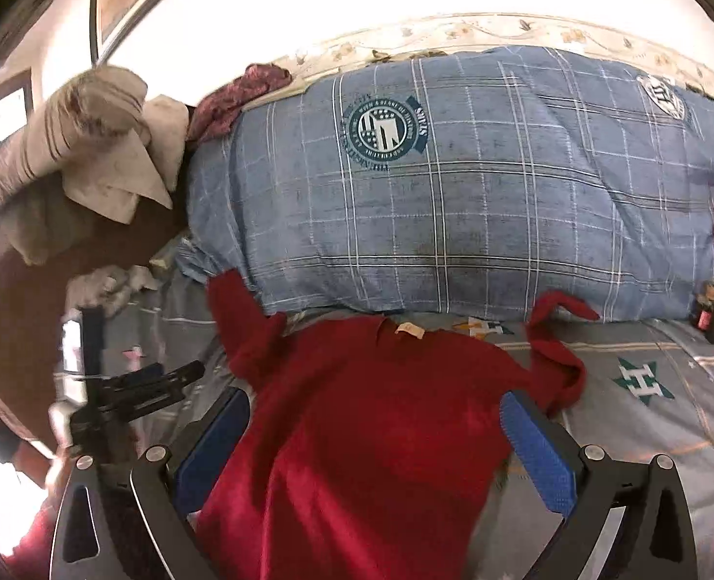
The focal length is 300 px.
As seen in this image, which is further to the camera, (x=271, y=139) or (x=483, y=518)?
(x=271, y=139)

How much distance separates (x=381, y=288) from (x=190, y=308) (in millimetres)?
392

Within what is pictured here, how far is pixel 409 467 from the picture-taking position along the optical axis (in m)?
0.262

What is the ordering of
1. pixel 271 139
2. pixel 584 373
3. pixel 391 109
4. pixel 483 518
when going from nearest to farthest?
pixel 483 518 → pixel 584 373 → pixel 391 109 → pixel 271 139

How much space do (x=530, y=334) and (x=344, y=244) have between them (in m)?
0.343

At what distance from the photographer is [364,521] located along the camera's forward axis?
21.4 cm

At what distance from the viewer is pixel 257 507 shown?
0.826 feet

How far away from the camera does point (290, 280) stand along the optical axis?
0.565 meters

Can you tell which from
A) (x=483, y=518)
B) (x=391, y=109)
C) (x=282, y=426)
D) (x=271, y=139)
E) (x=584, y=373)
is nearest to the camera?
(x=483, y=518)

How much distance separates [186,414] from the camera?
38.8 centimetres

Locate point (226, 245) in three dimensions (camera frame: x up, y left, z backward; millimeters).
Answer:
(95, 279, -594)

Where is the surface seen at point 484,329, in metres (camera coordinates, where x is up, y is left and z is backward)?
(-0.064, -0.205, -0.452)

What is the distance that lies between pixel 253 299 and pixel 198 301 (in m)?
0.124

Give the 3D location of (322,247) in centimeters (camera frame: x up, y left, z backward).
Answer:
(7.6, 6.3, -53.7)

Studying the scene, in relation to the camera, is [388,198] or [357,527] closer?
[357,527]

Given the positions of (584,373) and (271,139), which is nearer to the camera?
(584,373)

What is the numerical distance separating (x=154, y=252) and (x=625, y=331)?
993mm

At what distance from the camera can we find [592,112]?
1.051 feet

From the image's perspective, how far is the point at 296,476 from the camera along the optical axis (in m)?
0.273

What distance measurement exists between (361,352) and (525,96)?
1.639ft

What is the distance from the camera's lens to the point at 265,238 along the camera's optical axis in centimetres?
57.2

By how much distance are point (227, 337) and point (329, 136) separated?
0.421 m

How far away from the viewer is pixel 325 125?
491mm
